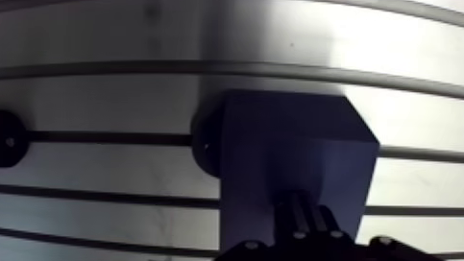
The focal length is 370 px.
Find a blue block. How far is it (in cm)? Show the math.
Position in the image: (301, 144)
Opposite edges: (220, 170), (373, 170)
Apparent size = 373 − 220 = 153 px
Actual size ≈ 7.3 cm
Distance = focal length × actual size / apparent size = 370 × 7.3 / 153 = 17.7 cm
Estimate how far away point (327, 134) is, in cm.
16.8
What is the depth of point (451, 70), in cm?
20.8
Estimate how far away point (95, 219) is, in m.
0.280
